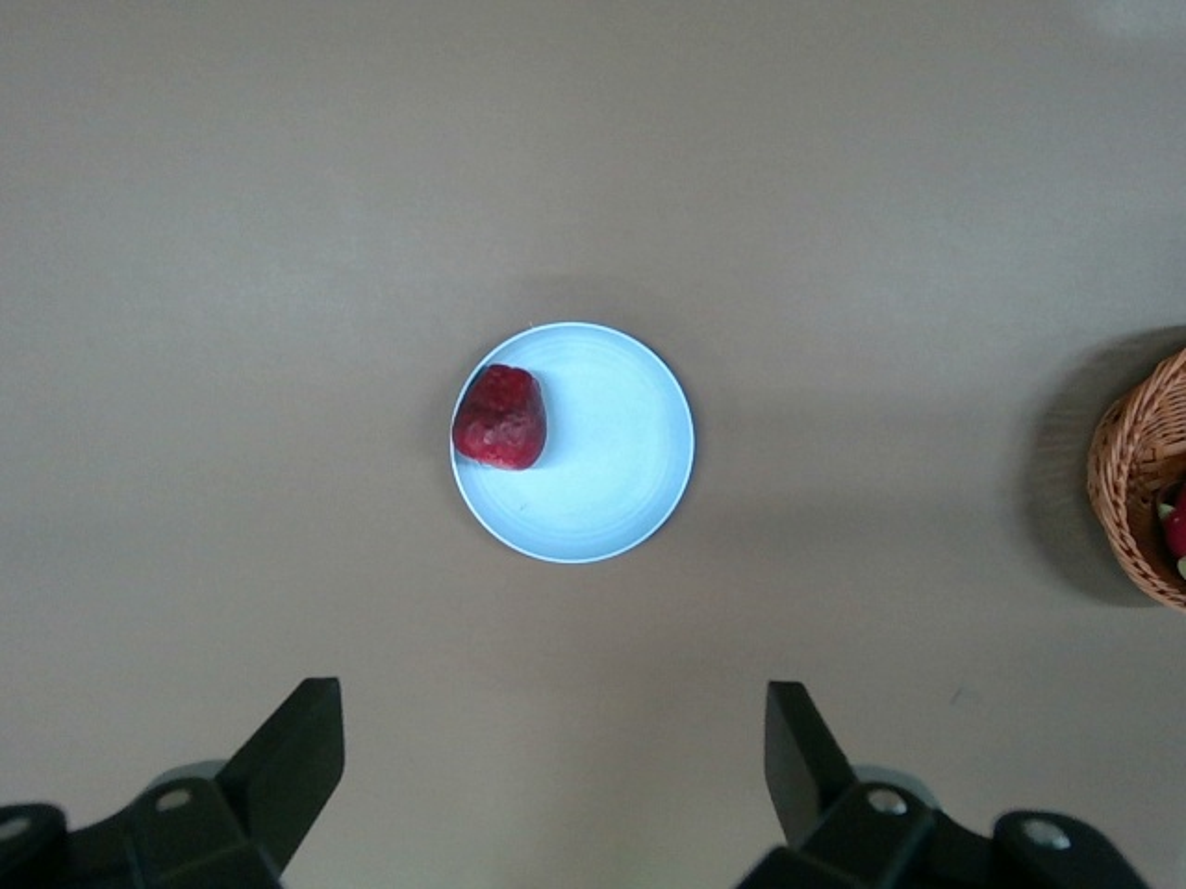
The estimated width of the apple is six centimetres.
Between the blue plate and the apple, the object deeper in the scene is the blue plate.
